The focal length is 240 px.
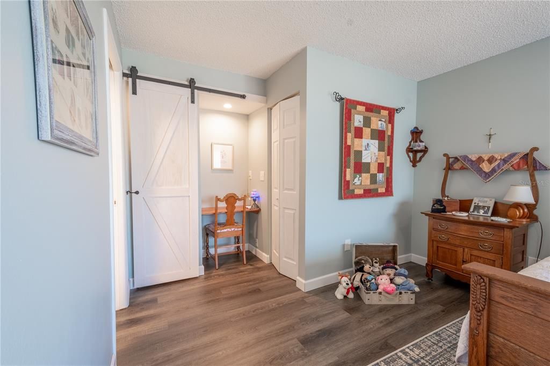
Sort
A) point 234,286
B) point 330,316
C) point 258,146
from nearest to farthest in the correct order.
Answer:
1. point 330,316
2. point 234,286
3. point 258,146

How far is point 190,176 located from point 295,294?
1.85 m

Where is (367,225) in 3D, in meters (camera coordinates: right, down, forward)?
(1.23, 0.56, 3.16)

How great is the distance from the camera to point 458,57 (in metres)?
2.80

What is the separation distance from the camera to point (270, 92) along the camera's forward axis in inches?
132

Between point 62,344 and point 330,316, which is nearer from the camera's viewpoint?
point 62,344

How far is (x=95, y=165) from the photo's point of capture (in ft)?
4.05

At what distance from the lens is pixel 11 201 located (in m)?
0.50

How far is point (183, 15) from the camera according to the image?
2078mm

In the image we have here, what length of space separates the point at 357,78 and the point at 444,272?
253cm

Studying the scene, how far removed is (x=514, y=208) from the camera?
8.06 feet

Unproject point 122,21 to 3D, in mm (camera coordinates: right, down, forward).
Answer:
(-1388, -1466, 2168)

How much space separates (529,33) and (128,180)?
4.36 metres

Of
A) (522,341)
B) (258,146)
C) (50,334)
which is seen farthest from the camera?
(258,146)

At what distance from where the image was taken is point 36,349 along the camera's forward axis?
0.59 meters

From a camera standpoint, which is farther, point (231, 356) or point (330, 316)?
point (330, 316)

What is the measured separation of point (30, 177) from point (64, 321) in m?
0.52

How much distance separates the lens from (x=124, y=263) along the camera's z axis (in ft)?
7.68

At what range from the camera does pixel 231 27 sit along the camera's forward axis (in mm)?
2236

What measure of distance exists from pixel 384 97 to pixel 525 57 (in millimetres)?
1376

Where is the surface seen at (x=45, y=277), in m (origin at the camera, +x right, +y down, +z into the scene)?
(-0.63, 0.26, 0.66)

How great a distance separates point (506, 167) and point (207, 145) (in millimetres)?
3821

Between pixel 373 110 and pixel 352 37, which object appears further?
pixel 373 110
